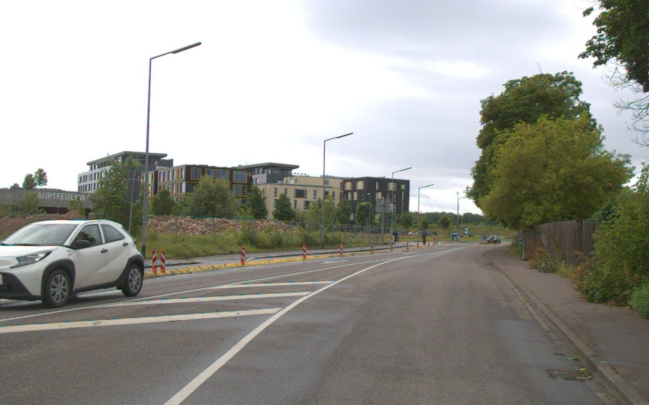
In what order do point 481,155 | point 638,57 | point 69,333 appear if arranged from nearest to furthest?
1. point 69,333
2. point 638,57
3. point 481,155

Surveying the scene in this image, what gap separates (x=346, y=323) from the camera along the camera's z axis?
11.1 m

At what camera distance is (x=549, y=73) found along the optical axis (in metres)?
62.1

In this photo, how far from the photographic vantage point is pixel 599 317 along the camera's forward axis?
1221 cm

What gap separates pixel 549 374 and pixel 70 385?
5.10 m

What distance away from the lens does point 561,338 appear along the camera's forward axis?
1061cm

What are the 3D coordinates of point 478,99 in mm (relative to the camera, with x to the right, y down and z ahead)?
(11312, -7175, 50347)

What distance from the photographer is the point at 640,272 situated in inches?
577

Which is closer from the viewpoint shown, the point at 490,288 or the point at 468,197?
the point at 490,288

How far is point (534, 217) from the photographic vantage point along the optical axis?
125 feet

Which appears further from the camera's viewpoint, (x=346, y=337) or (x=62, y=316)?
(x=62, y=316)

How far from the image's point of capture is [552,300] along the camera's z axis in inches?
592

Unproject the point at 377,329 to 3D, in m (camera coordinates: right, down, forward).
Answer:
(0.82, 1.88, 10.59)

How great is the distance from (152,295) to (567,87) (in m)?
54.1

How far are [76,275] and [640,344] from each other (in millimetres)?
9365

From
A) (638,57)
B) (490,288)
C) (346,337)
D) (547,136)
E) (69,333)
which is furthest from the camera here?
(547,136)

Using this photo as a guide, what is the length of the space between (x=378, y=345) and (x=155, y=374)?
340cm

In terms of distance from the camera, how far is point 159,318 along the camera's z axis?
10710 mm

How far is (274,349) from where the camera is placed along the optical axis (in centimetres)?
857

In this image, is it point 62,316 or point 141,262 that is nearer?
point 62,316

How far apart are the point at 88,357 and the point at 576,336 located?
21.9 feet

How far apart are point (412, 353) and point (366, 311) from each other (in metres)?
4.23

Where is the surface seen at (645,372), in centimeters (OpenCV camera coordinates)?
(349, 176, 735)
